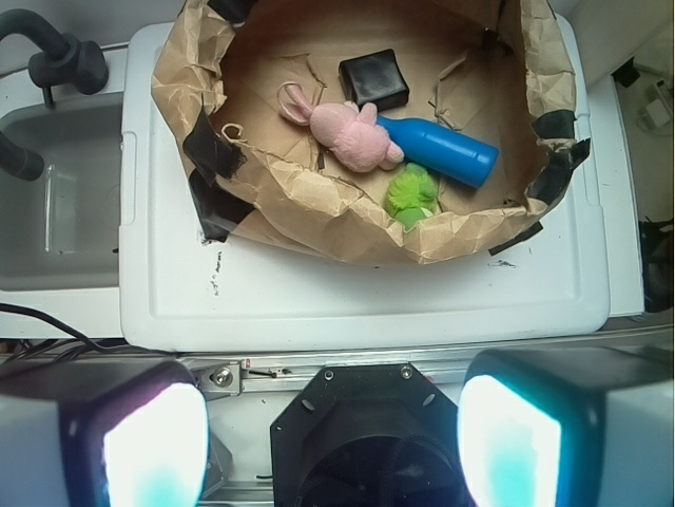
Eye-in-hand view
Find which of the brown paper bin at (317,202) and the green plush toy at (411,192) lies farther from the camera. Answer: green plush toy
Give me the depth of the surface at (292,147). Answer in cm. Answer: 30.7
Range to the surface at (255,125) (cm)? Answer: 30.9
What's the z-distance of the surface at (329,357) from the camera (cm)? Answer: 30.4
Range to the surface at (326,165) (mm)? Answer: 301
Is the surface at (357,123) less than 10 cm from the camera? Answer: nope
